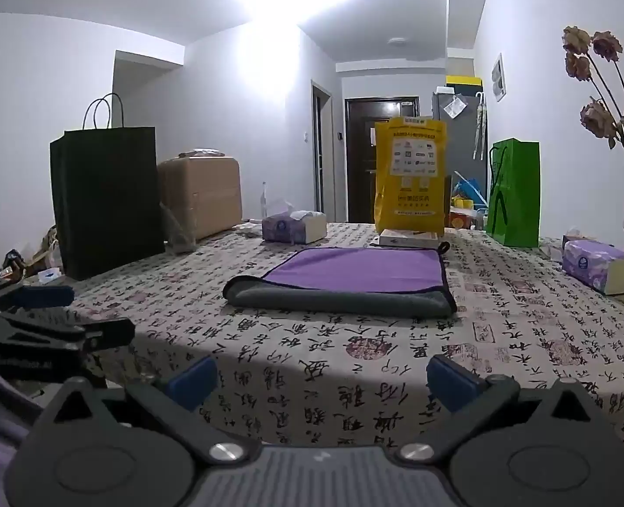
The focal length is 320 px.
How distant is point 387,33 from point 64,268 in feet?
13.674

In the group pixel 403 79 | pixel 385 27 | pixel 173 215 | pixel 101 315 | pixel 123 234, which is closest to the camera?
pixel 101 315

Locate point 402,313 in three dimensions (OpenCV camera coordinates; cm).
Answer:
(10.5, 6.9, 36.5)

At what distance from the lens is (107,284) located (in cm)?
53.8

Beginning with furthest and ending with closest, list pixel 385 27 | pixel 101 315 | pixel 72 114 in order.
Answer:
1. pixel 385 27
2. pixel 72 114
3. pixel 101 315

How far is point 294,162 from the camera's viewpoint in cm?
339.1

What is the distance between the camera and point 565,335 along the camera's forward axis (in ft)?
0.912

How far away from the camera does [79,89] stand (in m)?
2.054

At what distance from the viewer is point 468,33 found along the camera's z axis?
267.1 centimetres

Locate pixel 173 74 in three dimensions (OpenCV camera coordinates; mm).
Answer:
(-1736, -2265, 3342)

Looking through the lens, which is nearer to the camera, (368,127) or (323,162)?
(323,162)

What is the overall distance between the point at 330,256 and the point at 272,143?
109.99 inches

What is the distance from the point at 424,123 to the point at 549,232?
1051mm

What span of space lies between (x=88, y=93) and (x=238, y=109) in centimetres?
160.2

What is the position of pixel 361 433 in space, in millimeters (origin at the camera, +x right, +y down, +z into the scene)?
(43, 159, 255)

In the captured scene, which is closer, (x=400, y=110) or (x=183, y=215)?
(x=183, y=215)

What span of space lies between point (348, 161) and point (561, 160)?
4135mm

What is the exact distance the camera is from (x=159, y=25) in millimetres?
2558

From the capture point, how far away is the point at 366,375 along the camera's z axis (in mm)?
258

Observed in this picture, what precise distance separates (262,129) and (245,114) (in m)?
0.284

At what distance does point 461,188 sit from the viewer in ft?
9.093

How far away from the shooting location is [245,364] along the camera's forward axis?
0.294 m

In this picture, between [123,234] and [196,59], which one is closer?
[123,234]
